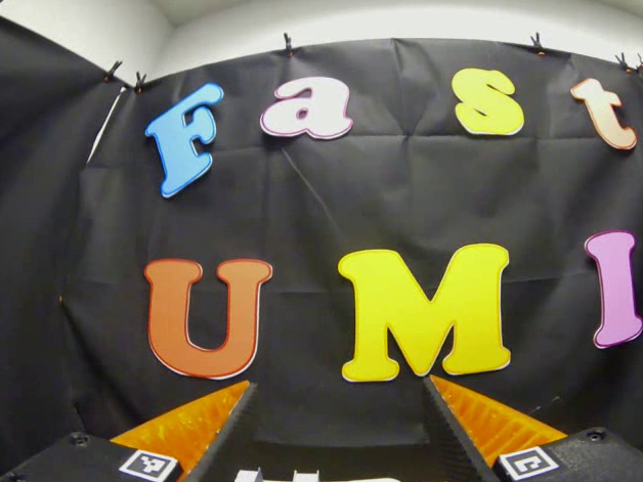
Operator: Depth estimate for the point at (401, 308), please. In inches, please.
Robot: 23.0
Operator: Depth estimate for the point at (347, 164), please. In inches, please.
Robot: 27.1
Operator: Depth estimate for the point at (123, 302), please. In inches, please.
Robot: 26.6
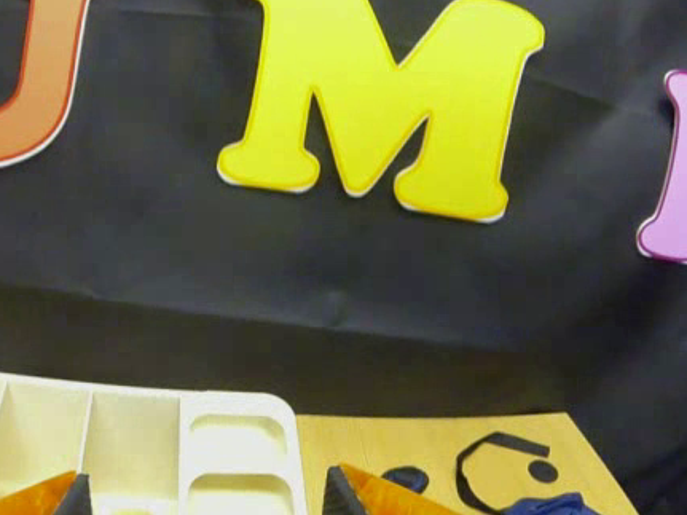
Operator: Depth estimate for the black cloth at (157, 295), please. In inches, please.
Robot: 22.4
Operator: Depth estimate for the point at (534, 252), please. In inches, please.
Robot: 24.1
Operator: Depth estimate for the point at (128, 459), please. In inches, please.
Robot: 16.2
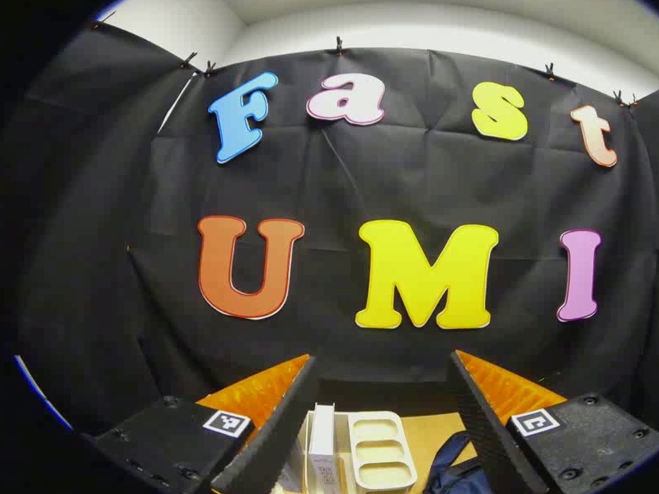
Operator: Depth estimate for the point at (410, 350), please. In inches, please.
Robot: 22.8
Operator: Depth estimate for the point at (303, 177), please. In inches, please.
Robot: 26.2
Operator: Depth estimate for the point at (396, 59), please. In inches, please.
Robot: 25.5
